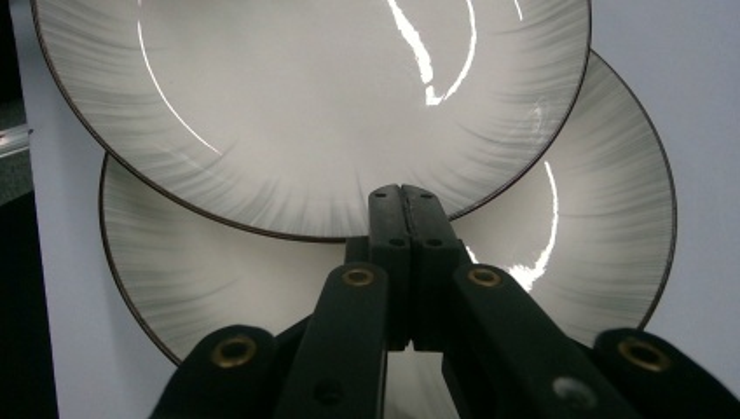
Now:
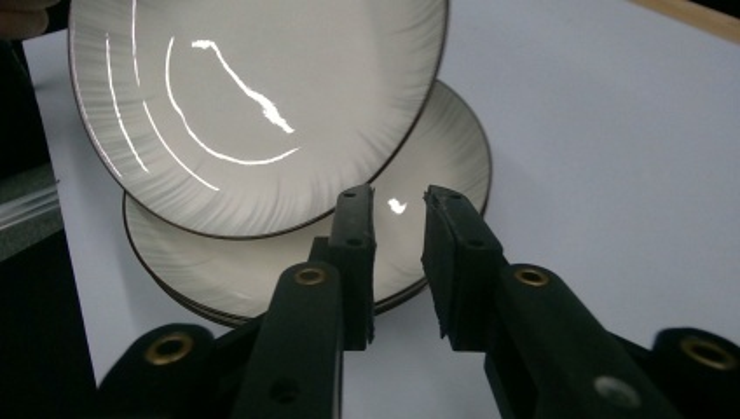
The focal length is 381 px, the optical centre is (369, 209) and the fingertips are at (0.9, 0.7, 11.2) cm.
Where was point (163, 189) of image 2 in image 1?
[181, 170]
